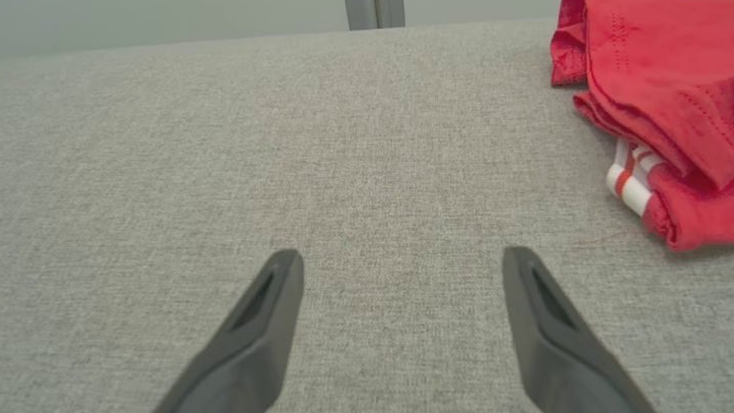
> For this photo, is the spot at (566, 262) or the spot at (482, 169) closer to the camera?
the spot at (566, 262)
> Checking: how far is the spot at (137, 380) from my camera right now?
roughly 6.1 in
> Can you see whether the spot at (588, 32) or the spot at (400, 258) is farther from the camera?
the spot at (588, 32)
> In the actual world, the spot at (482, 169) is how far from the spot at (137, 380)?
roughly 5.9 in
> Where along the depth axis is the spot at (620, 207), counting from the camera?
roughly 7.3 in
